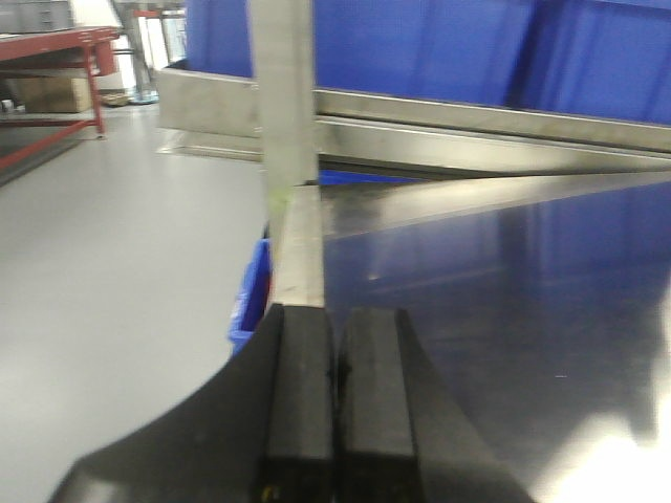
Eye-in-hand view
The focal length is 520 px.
[request] Does pixel (606,424) appear closer to the camera than pixel (412,341) in this picture? Answer in JSON.
[reply] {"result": false}
[request] Estimate the distance between the camera and pixel (577,296). Measure in cm. No need to be exact. Answer in JSON.
[reply] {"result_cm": 39}
[request] Check if pixel (44,212) is closer to camera than pixel (271,41). Answer in JSON.
[reply] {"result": false}
[request] So is pixel (70,275) further from the camera than 400 cm, would you say? Answer in JSON.
[reply] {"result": false}
[request] What is the depth value of pixel (78,326)? Measure in cm. No need to be exact. Answer in JSON.
[reply] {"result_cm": 165}
